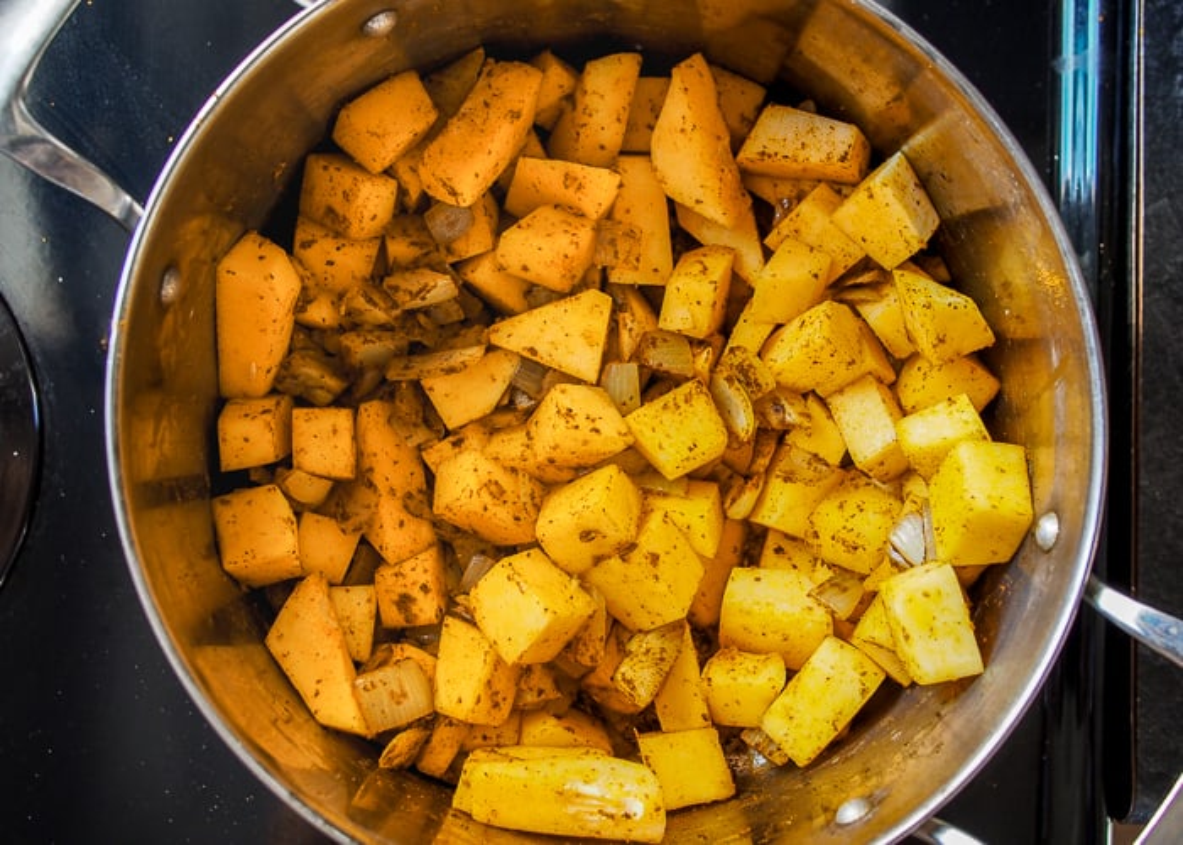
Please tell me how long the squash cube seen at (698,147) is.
4.3 cm
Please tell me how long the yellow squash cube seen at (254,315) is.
4.2 cm
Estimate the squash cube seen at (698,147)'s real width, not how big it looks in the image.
2.1 cm
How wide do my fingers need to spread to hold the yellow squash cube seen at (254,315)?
2.1 cm
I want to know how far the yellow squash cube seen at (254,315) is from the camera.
45.2 cm
